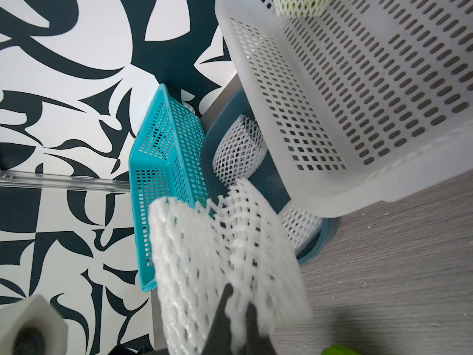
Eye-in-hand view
Query: How much further along its pointing direction must the tool tip go to reach the level of the white basket at [371, 82] (cm)?
Result: 18.5 centimetres
Query: What's the planar correction from the current tool axis to the white basket at [371, 82] (cm)?
Result: 14.5 centimetres right / 7.7 centimetres up
